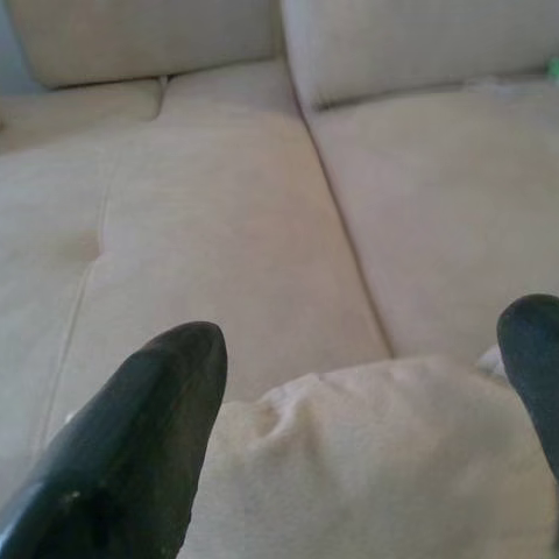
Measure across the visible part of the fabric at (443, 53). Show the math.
Actual size ≈ 48.1 cm
Edges: (289, 53), (558, 53)
Apparent size = 558 − 289 = 269 px
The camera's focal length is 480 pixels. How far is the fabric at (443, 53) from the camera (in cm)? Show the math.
Depth = focal length × actual size ÷ apparent size = 480 × 48.1 ÷ 269 = 85.8 cm
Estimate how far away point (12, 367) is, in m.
0.41
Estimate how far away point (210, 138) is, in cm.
79.9
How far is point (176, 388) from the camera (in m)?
0.07
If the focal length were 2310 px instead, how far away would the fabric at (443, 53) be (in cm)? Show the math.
Depth = focal length × actual size ÷ apparent size = 2310 × 48.1 ÷ 269 = 413.1 cm
